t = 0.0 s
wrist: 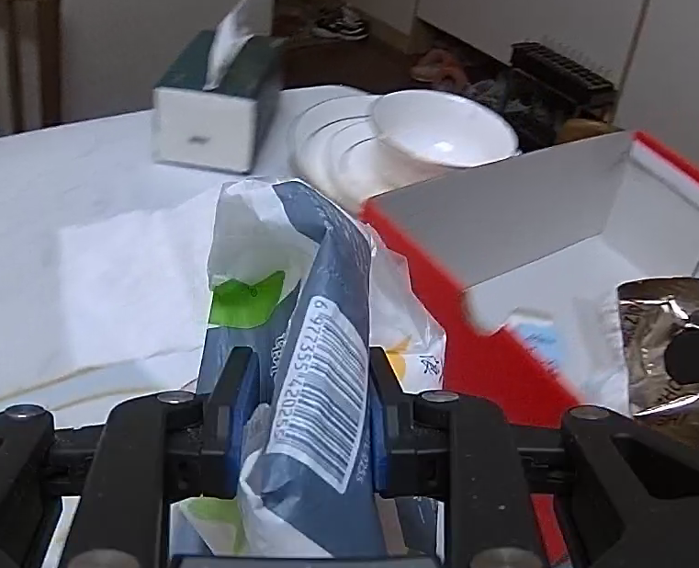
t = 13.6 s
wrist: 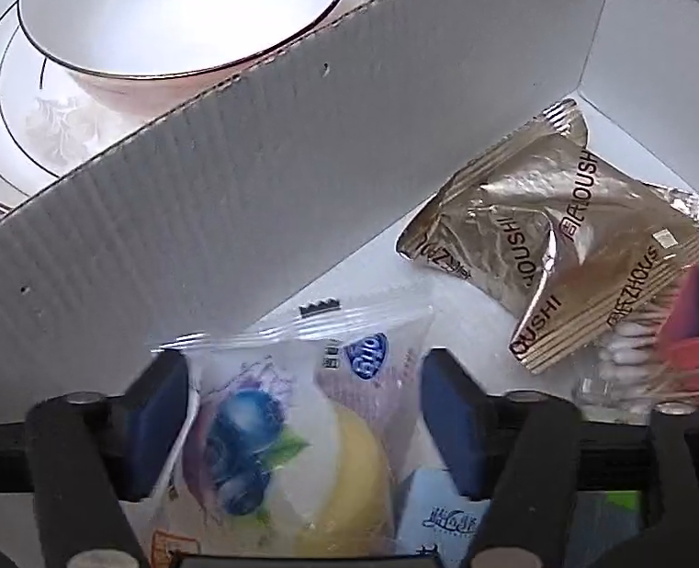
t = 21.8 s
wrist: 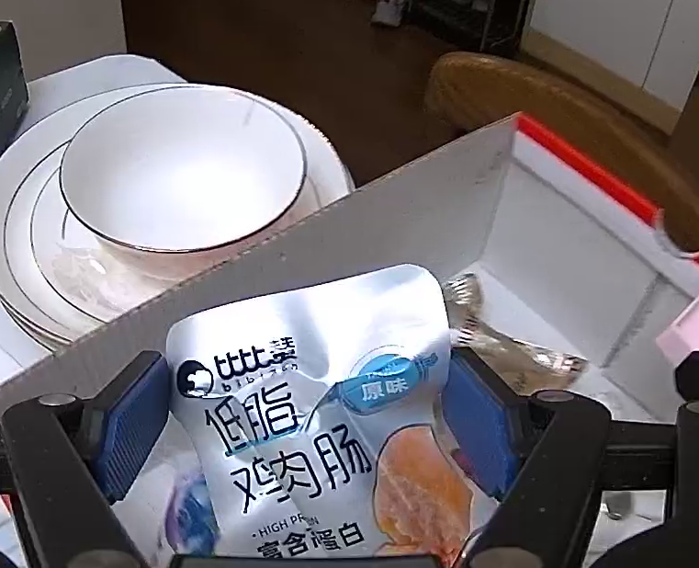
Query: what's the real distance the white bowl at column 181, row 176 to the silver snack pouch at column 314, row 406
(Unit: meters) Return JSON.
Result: {"answer_m": 0.218}
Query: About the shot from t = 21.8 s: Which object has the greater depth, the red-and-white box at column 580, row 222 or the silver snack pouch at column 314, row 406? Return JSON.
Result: {"answer": "red-and-white box"}
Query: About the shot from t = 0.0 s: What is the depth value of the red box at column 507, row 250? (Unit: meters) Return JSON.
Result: {"answer_m": 0.507}
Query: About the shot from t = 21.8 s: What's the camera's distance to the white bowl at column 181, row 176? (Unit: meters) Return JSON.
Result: {"answer_m": 0.339}
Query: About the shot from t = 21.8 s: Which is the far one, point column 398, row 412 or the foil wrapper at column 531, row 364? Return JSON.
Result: {"answer": "foil wrapper at column 531, row 364"}
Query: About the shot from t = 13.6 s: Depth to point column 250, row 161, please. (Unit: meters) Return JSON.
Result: {"answer_m": 0.175}
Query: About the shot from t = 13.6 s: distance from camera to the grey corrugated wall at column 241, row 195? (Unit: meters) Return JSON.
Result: {"answer_m": 0.182}
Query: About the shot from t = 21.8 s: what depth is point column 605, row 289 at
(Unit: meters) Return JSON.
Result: {"answer_m": 0.331}
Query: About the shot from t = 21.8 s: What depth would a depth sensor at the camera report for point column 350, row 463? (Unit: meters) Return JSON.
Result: {"answer_m": 0.152}
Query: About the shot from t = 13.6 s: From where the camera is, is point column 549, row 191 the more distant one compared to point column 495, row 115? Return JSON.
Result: {"answer": false}
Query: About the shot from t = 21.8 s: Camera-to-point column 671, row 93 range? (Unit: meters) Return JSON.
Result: {"answer_m": 1.696}
